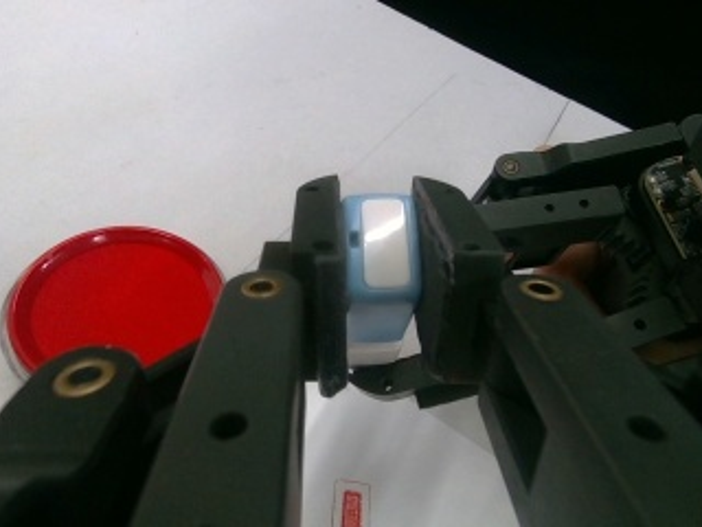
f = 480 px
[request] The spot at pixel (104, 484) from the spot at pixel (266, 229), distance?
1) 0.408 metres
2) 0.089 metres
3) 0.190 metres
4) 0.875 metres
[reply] 3
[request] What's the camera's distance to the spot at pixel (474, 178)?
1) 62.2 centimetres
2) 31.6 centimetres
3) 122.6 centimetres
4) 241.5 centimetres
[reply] 2
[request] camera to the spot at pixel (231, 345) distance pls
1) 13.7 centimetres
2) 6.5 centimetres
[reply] 2
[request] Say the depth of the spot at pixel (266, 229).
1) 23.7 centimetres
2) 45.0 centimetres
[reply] 1
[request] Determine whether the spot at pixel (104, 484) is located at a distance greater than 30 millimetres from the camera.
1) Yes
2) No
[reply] 1
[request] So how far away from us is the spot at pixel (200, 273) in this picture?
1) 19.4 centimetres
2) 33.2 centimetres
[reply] 1
